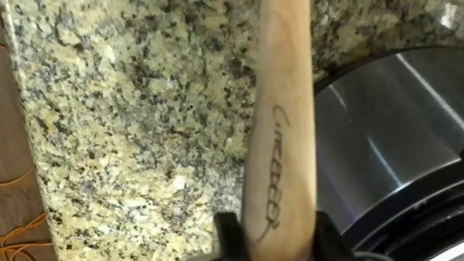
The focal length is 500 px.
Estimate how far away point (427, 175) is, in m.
0.27
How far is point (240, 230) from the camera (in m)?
0.15
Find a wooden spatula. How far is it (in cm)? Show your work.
Location: (280, 163)
Opposite edges: (251, 137), (314, 140)
Apparent span = sqrt((314 - 251)**2 + (140 - 137)**2) = 63 px
Actual span ~ 2.0 cm
Distance = focal length * actual span / apparent span = 500 * 2.0 / 63 = 15.9 cm
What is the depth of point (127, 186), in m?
0.48
